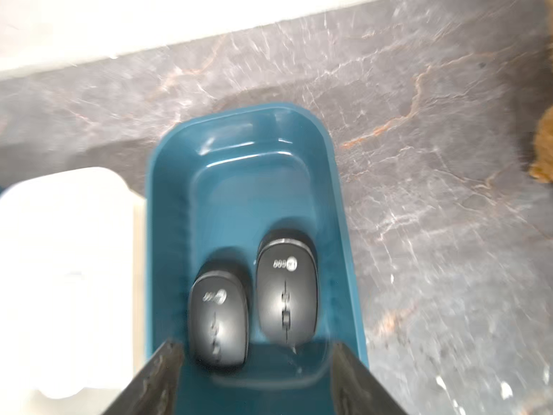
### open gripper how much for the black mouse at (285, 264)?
The black mouse at (285, 264) has a width of 5.4 cm.

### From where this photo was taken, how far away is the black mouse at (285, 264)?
The black mouse at (285, 264) is at a depth of 21.2 cm.

